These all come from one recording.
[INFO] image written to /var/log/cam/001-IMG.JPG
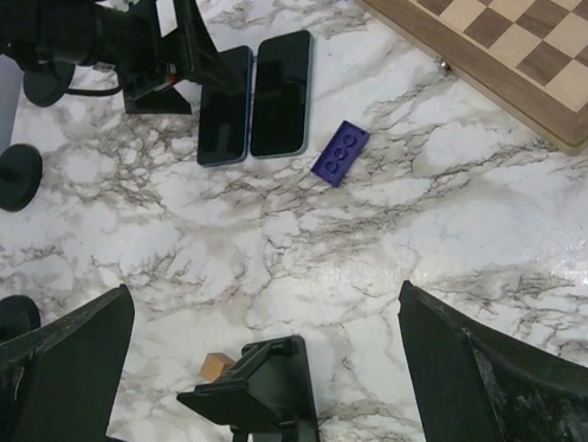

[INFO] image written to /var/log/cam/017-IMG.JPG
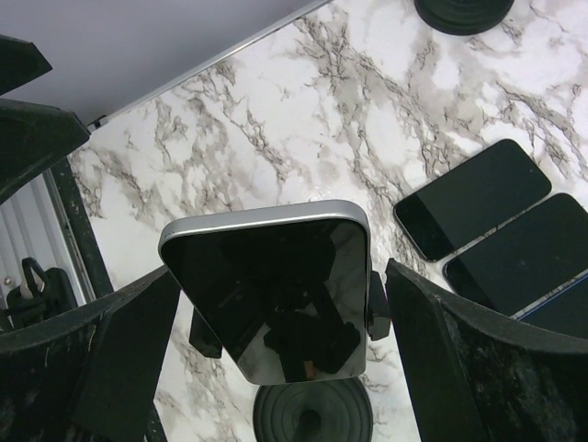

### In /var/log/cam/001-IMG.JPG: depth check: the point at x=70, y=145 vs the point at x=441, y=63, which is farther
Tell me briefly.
That's the point at x=70, y=145.

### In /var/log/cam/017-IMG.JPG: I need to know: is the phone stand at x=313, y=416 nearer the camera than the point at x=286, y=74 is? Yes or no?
yes

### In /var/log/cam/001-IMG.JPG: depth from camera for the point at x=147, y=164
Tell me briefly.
61.5 cm from the camera.

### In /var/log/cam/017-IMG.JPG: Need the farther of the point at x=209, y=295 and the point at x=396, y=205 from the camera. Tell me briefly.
It's the point at x=396, y=205.

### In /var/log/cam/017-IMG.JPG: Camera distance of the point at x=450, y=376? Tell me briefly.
8.6 cm, roughly.

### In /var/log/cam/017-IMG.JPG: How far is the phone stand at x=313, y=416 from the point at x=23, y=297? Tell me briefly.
roughly 34.6 cm

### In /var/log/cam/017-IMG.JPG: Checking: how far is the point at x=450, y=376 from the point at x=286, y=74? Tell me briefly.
About 41.2 cm.

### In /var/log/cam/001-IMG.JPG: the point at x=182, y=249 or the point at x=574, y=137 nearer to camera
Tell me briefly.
The point at x=574, y=137 sits closer.

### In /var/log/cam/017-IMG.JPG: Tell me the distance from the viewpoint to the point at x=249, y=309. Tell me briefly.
Somewhere near 14.5 cm.

